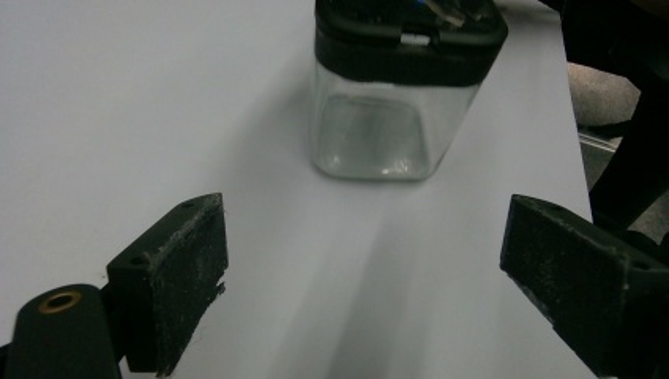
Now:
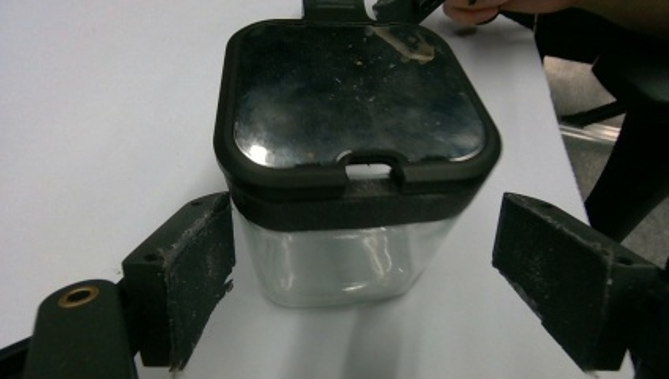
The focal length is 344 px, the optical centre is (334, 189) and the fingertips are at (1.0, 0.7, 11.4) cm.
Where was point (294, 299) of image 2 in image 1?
[335, 170]
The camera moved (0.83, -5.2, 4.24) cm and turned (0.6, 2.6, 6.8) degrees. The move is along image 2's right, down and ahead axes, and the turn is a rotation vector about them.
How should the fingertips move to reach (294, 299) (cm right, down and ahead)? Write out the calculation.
Same point in image 1: (335, 170)
Lens distortion: small
With the camera's turn undone = (335, 170) rotated by (-0.6, -2.6, -6.8) degrees = (317, 175)
Shift in y = 175 - 299 = -124 px
Pixels from centre = 175 - 189 = -14 px
Depth = (focal length * move down - pixels from centre * move ahead) / shift = (344 * (-5.2) - (-14) * 4.24) / (-124) = (-1788.8 - (-59.36)) / (-124) = -1729.44 / (-124) = 13.9 cm
Right of the camera = (x - centre x) * depth / focal length = (294 - 334) * 13.9 / 344 = -1.6 cm
Down from the camera = (y - centre y) * depth / focal length = (299 - 189) * 13.9 / 344 = 4.4 cm
Offset = (right, down, depth) - fingertips = (-1.6, 4.4, 13.9) - (1.0, 0.7, 11.4) = (-2.6, 3.7, 2.5) cm
Would the fingertips close on that exact spot? no
